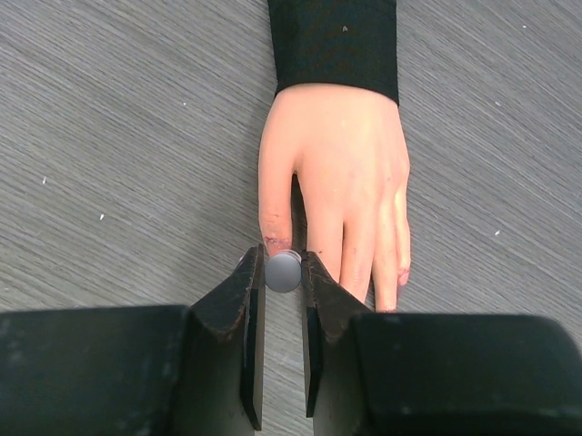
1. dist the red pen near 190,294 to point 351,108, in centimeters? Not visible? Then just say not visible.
not visible
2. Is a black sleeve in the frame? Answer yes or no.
yes
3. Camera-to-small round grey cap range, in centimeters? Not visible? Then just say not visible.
14.0
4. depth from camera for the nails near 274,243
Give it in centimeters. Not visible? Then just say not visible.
18.4
